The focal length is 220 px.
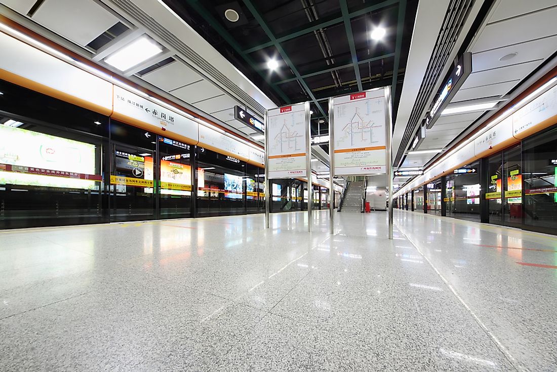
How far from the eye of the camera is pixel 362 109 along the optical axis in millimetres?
3424

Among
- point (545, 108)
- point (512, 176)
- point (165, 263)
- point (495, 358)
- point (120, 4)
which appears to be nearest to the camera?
point (495, 358)

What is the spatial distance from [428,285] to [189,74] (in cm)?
568

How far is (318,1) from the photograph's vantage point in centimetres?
392

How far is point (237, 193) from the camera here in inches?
389

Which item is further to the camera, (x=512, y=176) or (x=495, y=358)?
(x=512, y=176)

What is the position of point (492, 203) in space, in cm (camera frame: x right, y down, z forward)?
(707, 59, 723)

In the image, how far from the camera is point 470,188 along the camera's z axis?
9023 millimetres

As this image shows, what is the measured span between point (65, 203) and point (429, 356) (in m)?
6.13

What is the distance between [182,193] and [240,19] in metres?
5.20

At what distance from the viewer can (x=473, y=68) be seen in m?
4.47

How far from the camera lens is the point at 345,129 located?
353cm

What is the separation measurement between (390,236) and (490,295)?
199cm

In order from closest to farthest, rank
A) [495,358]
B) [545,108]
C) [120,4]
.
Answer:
[495,358]
[120,4]
[545,108]

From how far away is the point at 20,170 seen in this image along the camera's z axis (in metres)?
3.96

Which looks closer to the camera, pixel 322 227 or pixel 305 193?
pixel 322 227

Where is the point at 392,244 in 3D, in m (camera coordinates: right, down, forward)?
(1.41, 0.72, 2.72)

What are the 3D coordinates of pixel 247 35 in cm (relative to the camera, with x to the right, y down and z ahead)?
(-64, -313, 455)

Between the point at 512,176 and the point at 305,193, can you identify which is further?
the point at 305,193

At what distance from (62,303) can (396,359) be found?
4.75 feet

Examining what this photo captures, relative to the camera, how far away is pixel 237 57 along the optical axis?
5086mm

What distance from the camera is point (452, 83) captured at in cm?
400

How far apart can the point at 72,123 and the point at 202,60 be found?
305cm
